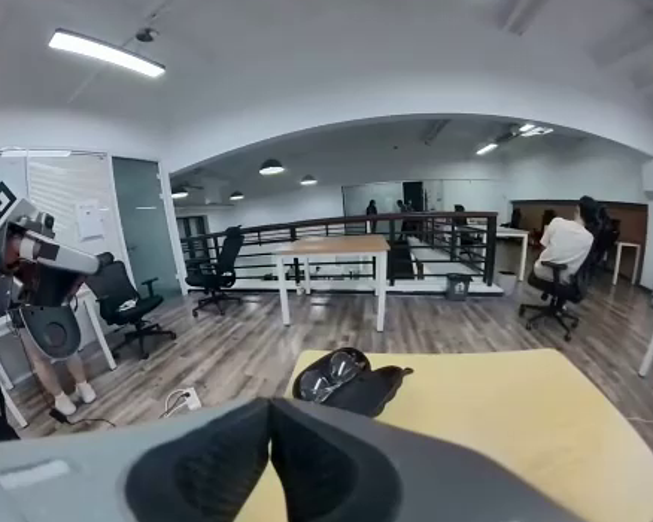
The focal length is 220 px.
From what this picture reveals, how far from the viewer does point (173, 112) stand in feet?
9.746

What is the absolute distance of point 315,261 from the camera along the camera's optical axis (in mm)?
3591

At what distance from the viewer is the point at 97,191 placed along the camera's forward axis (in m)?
1.943

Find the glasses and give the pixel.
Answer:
[333,373]

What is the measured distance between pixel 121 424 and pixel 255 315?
5.754 feet

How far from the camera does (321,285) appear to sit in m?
3.248

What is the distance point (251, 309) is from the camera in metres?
2.653

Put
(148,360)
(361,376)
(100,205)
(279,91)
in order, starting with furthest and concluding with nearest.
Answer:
(279,91), (100,205), (148,360), (361,376)

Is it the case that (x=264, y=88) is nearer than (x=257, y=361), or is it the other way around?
(x=257, y=361)

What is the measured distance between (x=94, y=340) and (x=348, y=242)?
3.245 m

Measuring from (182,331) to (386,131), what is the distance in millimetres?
5637

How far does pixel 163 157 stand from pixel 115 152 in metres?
0.933

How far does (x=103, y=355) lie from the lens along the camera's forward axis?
1458 millimetres

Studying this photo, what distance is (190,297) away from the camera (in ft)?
10.429

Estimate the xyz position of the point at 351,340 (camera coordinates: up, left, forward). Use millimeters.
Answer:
(-681, -229, 1899)

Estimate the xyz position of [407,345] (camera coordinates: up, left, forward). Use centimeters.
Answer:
(-67.2, -68.9, 179.2)

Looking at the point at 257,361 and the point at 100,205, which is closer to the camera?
the point at 257,361

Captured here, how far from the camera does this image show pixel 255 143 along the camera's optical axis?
9.834 feet
